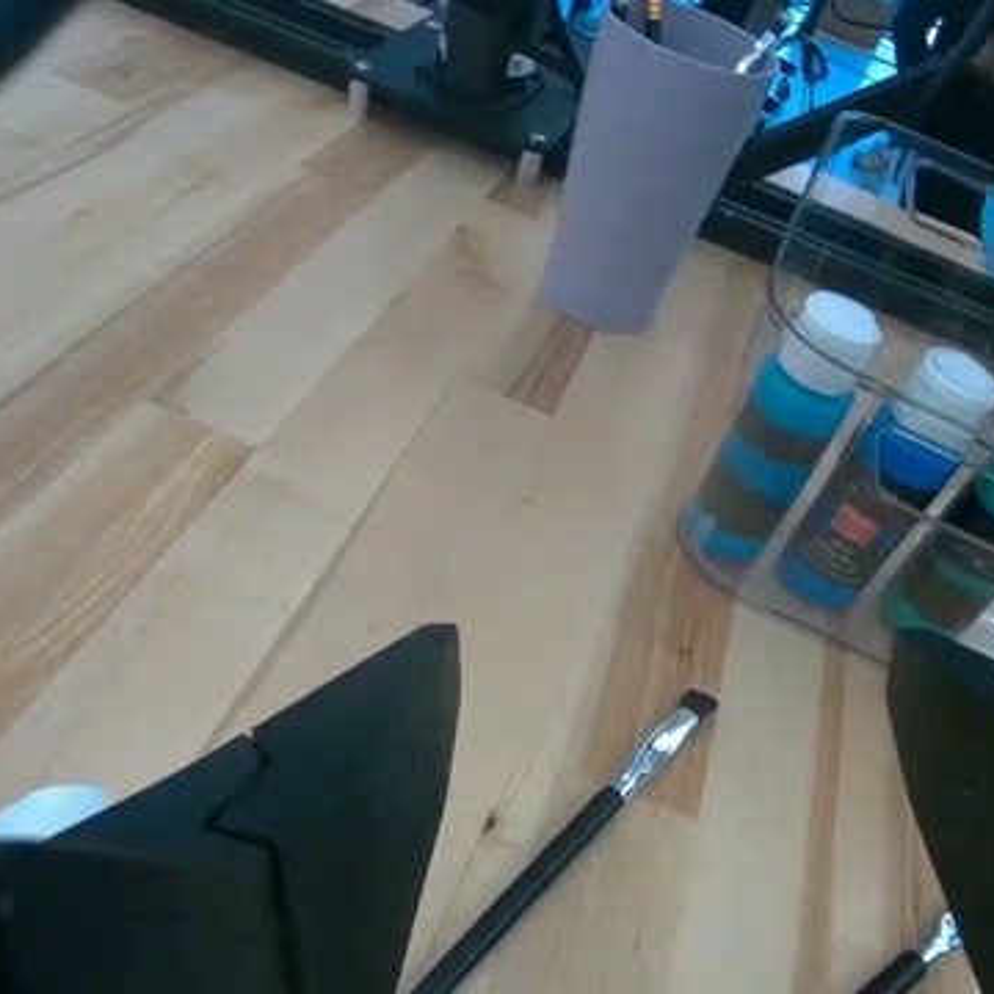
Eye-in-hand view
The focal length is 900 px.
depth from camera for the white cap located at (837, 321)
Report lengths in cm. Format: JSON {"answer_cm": 27.9}
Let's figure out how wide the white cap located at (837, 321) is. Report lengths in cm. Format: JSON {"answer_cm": 2.5}
